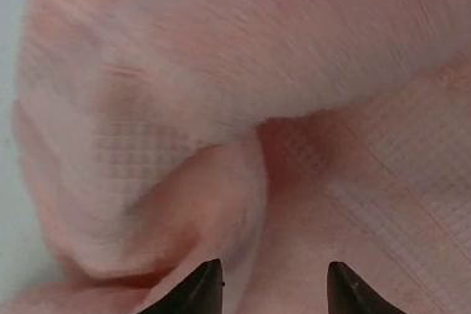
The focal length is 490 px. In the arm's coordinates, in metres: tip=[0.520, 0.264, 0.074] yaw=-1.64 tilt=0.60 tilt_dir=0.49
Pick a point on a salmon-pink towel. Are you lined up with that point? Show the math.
Salmon-pink towel: at (413, 93)
Spot straight below the gripper: (317, 211)
Gap right in the picture ≈ 0.032 m
Gap up in the picture ≈ 0.048 m
Picture right, in the arm's axes = (cos(yaw), sin(yaw)) = (cos(-1.64), sin(-1.64)) = (-0.069, -0.998)
Picture up, in the arm's axes = (-sin(yaw), cos(yaw)) = (0.998, -0.069)
Move = gap right × picture right + gap up × picture up = 0.032 × (-0.069, -0.998) + 0.048 × (0.998, -0.069) = (0.046, -0.035) m
New position = tip + move = (0.520, 0.264) + (0.046, -0.035) = (0.566, 0.229) m
Length of the move = √(0.046² + (-0.035)²) = 0.058 m
Lined up (within 0.02 m)? 0.058 ≥ 0.02, so no
